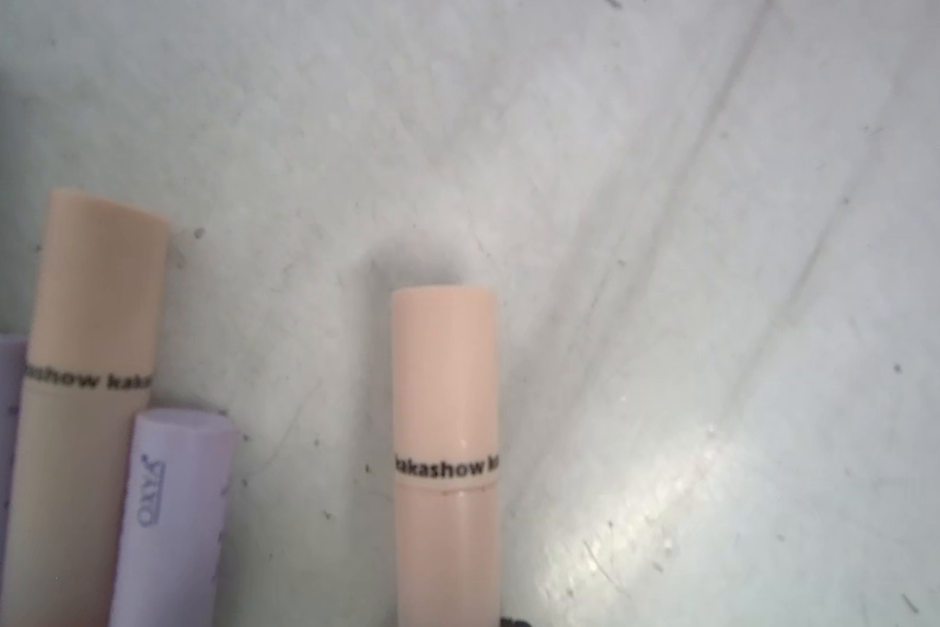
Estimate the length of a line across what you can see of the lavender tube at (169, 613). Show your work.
Actual span ≈ 1.7 cm
Edge pixels: (112, 606), (212, 619)
Span in pixels = √((212 - 112)² + (619 - 606)²) = 101 px
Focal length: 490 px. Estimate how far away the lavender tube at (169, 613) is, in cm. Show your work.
Depth = focal length × actual span / span in pixels = 490 × 1.7 / 101 = 8.2 cm
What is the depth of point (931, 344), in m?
0.10
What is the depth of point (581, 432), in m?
0.10
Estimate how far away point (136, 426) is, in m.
0.08
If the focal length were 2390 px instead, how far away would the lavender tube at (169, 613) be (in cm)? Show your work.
Depth = focal length × actual span / span in pixels = 2390 × 1.7 / 101 = 40.2 cm
